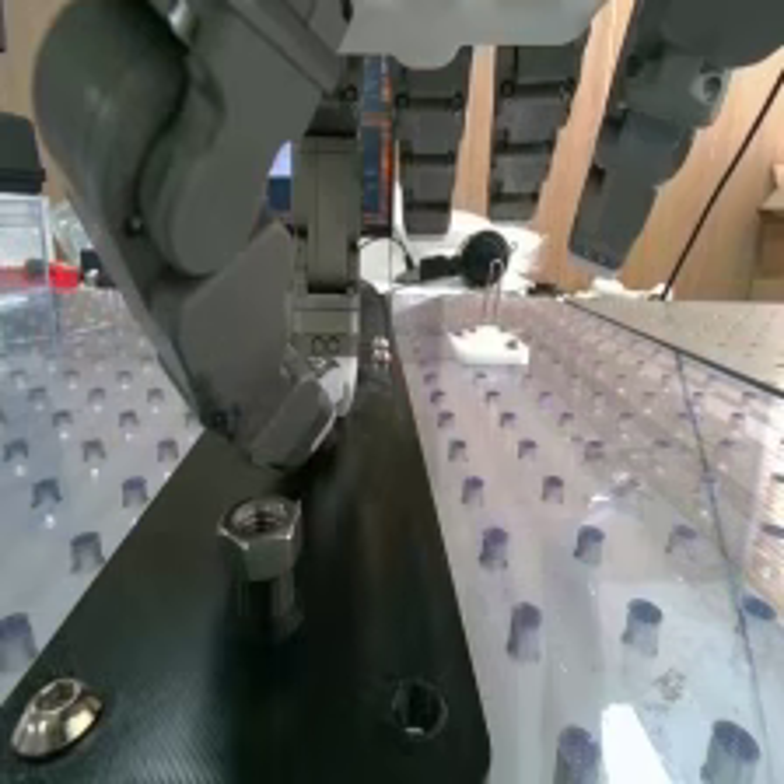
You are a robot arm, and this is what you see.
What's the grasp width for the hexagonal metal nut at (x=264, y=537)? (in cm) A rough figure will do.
1 centimeter
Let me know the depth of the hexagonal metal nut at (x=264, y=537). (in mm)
76 millimeters
